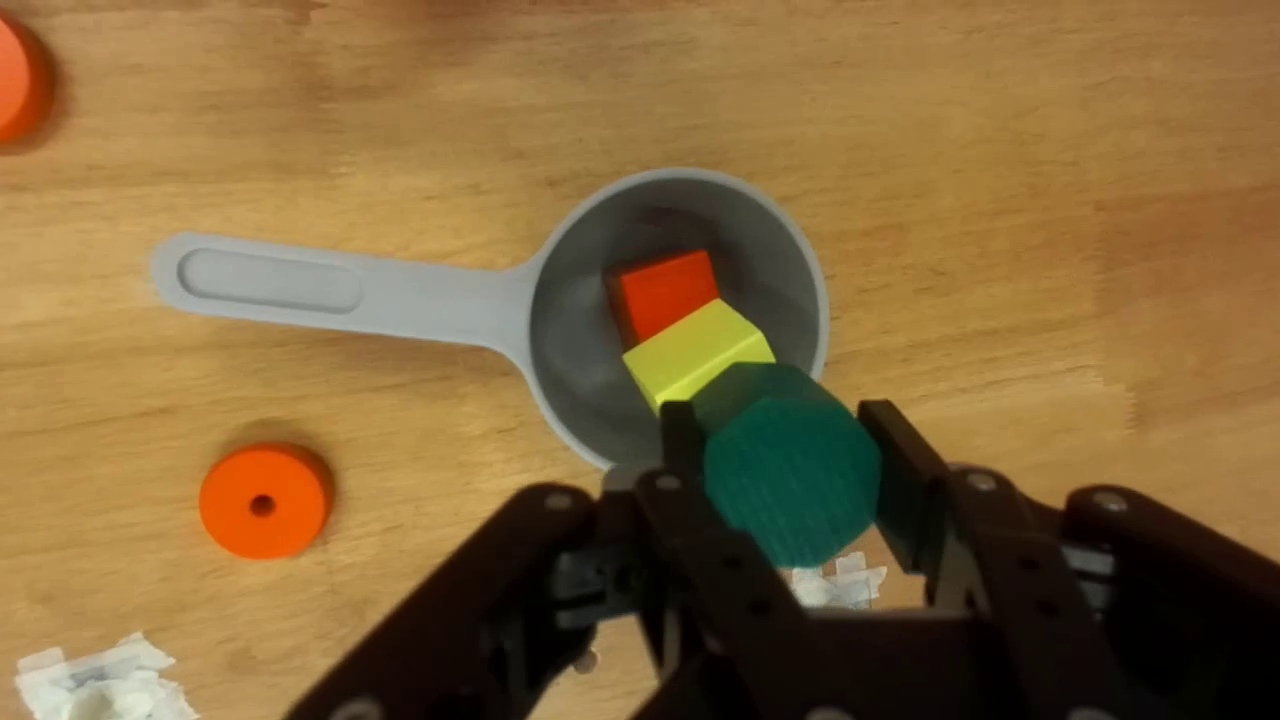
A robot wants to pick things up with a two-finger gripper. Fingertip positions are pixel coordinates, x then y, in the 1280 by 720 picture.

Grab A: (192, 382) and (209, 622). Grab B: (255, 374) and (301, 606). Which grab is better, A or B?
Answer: B

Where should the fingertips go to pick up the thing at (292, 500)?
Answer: [[185, 441], [354, 542]]

